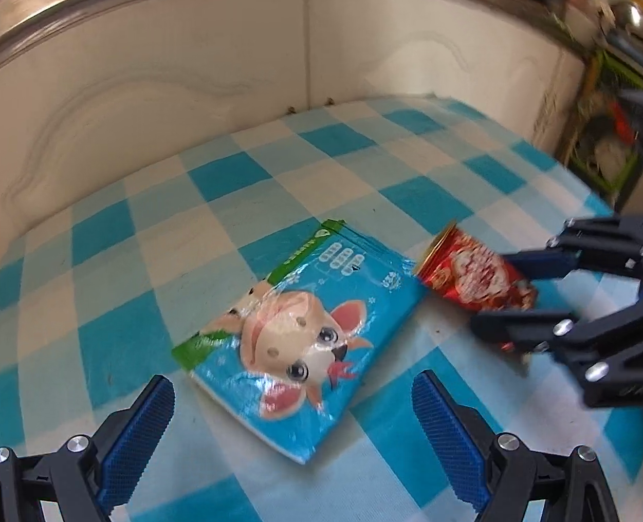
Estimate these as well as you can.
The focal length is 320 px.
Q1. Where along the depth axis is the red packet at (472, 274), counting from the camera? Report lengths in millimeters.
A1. 153 mm.

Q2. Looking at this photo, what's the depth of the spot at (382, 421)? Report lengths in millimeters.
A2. 122 mm.

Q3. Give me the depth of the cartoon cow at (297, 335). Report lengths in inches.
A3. 5 in.

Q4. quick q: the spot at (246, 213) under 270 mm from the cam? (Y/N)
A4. Y.

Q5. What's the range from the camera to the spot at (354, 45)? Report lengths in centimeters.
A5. 30 cm.

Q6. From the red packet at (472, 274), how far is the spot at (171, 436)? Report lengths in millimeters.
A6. 167 mm.

